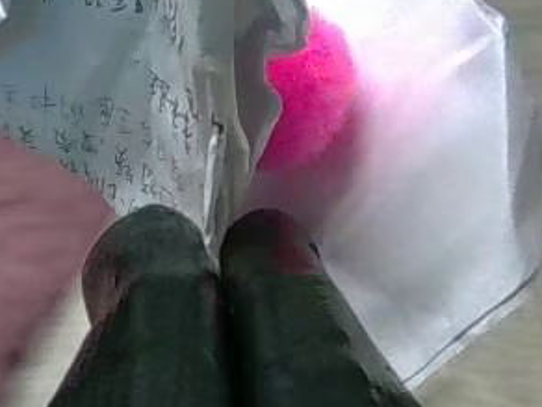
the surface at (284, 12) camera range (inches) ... 4.2
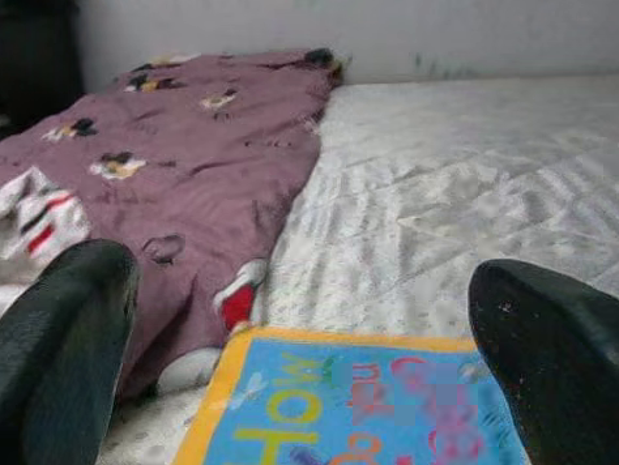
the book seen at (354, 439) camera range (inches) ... 11.1
